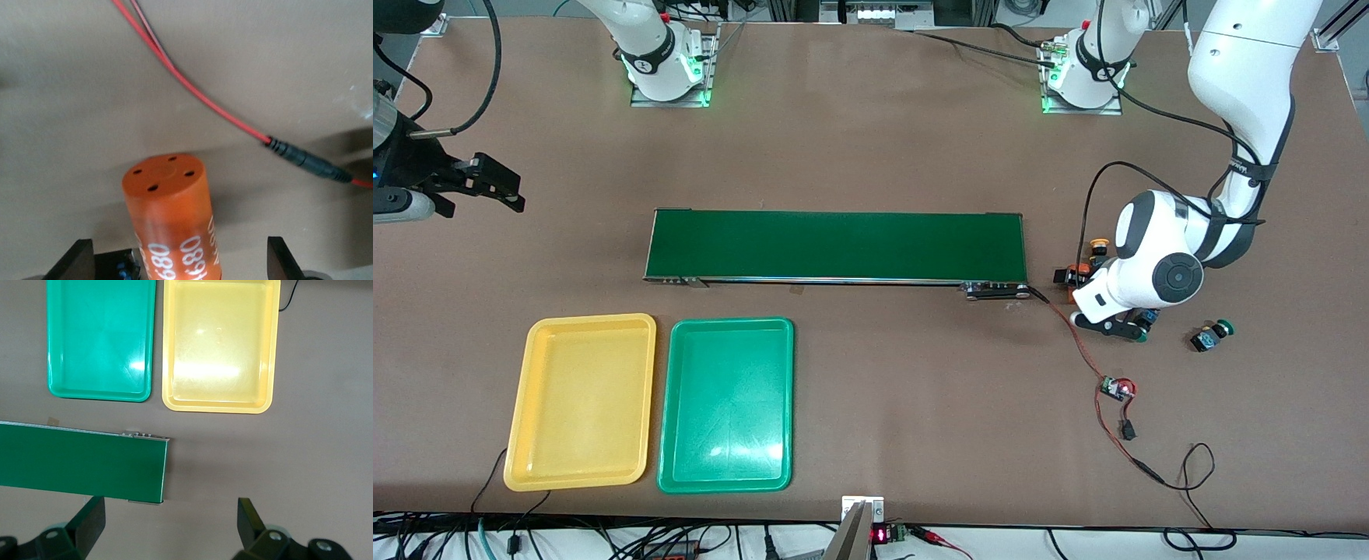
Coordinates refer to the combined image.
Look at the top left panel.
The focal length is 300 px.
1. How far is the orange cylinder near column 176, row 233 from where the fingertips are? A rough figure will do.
Looks like 2 cm.
